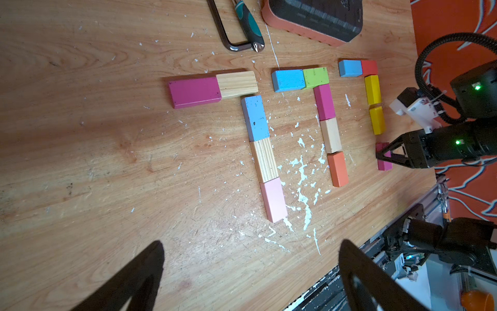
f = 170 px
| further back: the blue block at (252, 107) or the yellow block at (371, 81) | yellow block |
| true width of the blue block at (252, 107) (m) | 0.031 |
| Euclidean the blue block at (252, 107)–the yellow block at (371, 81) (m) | 0.319 |
